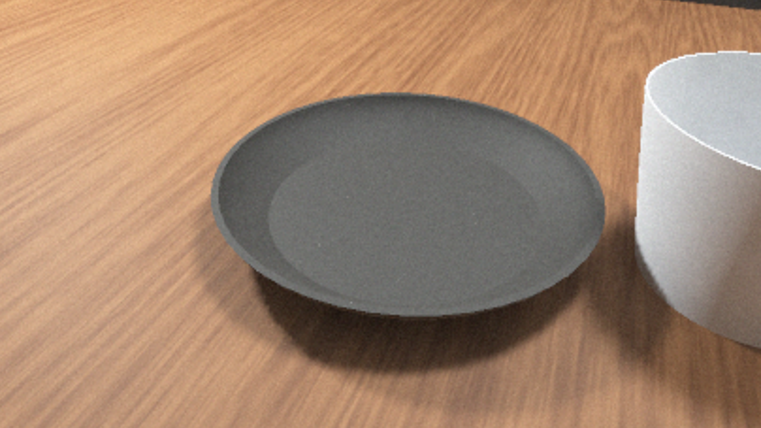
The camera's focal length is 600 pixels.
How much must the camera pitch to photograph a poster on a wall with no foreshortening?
37°
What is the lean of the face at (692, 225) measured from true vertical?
10°
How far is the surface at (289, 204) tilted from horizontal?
0°
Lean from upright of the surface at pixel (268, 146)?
45°
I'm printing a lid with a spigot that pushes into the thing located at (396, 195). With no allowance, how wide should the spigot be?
21.7 centimetres
